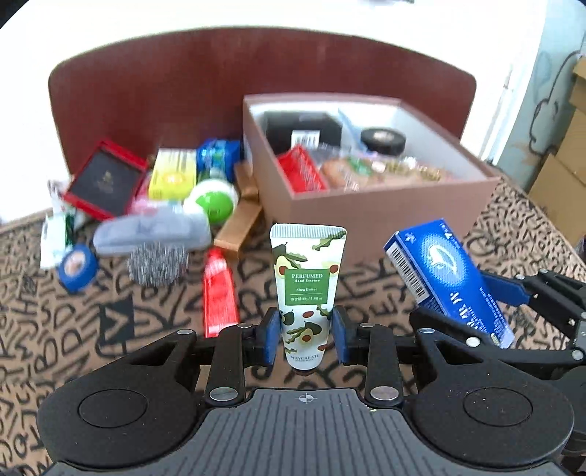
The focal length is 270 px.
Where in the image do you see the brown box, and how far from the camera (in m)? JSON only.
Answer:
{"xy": [366, 216], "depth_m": 0.260}

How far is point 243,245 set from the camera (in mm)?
311

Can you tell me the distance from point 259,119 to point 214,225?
181mm

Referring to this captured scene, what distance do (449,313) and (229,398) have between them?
0.444ft

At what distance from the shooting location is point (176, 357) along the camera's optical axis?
0.243 ft

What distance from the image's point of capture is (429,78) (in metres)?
0.445

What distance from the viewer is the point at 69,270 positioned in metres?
0.242

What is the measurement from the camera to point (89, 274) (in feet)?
0.832

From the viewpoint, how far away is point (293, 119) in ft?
1.154

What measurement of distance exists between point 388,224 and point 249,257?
0.162 m

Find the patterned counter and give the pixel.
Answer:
(73, 329)

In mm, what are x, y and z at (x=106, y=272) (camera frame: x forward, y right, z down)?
(268, -241, 29)

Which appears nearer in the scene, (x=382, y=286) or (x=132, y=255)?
(x=132, y=255)

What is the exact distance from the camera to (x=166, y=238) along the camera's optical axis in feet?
0.927

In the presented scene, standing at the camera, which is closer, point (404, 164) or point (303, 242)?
point (303, 242)

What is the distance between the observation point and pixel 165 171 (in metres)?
0.350

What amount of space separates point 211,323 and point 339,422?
218mm

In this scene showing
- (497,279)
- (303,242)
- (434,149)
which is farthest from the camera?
(434,149)

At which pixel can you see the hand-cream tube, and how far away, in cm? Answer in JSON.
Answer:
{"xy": [306, 293], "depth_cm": 14.0}

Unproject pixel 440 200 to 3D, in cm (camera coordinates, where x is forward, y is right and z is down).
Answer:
(28.2, 15.6, -5.6)
